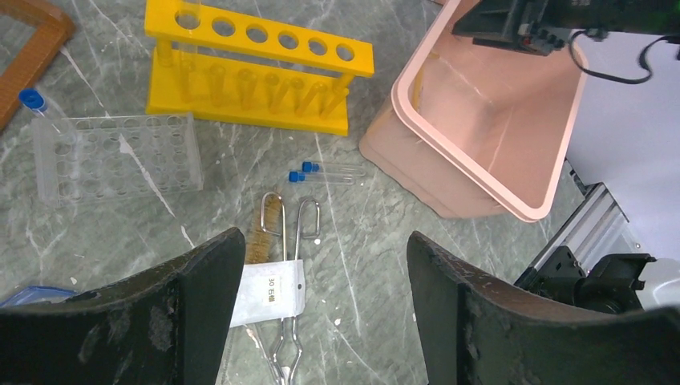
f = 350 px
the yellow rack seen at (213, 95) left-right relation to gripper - left
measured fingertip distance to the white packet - 23.3 centimeters
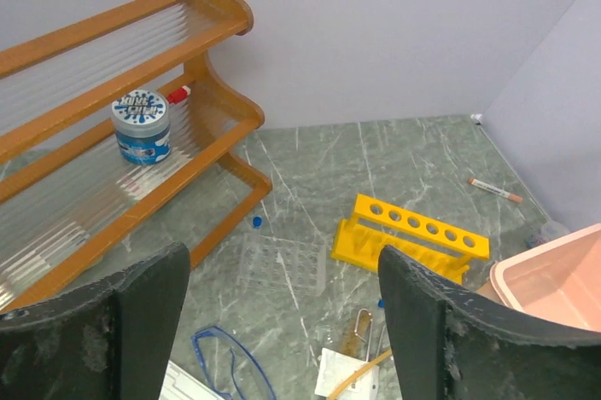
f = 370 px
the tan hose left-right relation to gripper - right
